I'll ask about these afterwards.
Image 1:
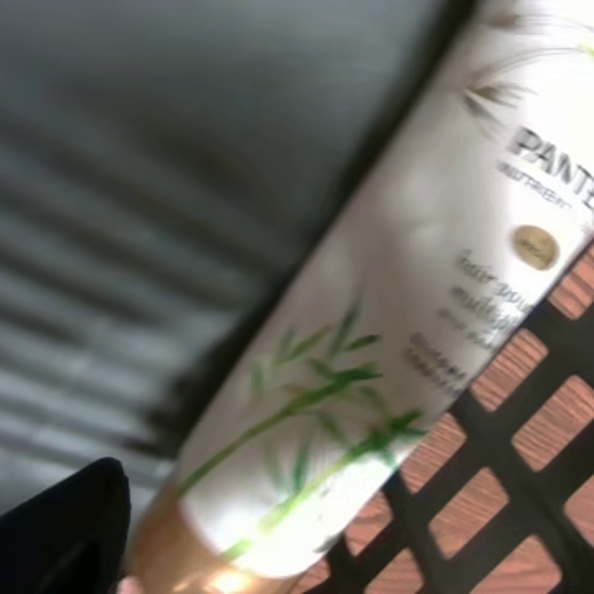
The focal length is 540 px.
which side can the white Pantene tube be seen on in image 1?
right
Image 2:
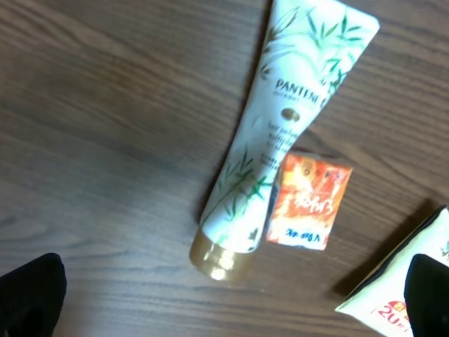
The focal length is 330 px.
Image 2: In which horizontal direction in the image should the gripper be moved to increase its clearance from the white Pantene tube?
left
